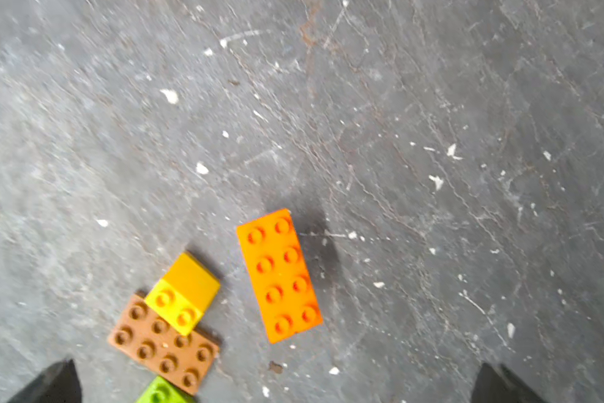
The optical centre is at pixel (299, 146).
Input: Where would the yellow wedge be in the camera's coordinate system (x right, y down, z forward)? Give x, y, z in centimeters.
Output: (-6.1, 8.0, 24.6)
